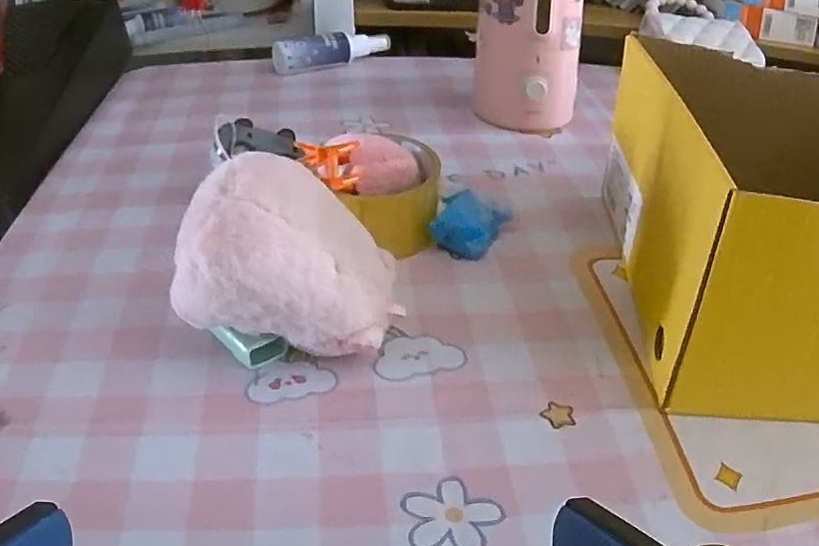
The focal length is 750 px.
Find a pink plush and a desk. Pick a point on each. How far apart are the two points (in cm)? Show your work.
Pink plush: at (277, 264), depth ≈ 30.5 cm
Desk: at (163, 488), depth ≈ 29.9 cm
Gap in the image plane ≈ 10.4 cm
Depth gap = 30.5 - 29.9 = 0.6 cm
Total distance = sqrt(gap in the image plane^2 + depth gap^2) = sqrt(10.4^2 + 0.6^2) = 10.4 cm
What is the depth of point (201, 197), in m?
0.313
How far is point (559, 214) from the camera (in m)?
0.463
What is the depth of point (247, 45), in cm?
79.1
